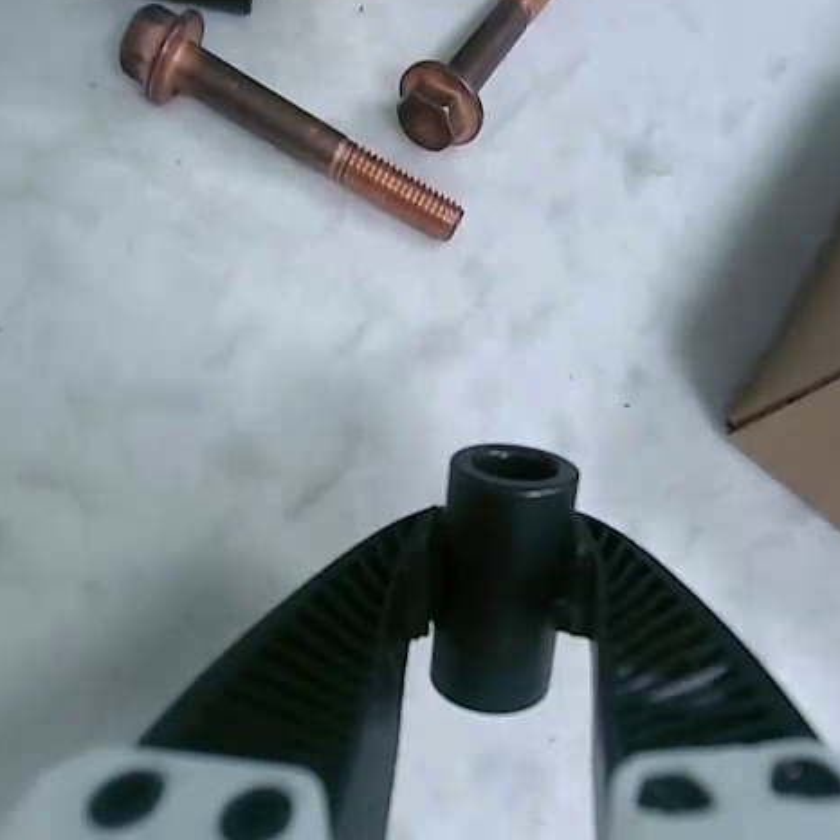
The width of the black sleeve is 0.8 inches.
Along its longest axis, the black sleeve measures 1.6 inches.
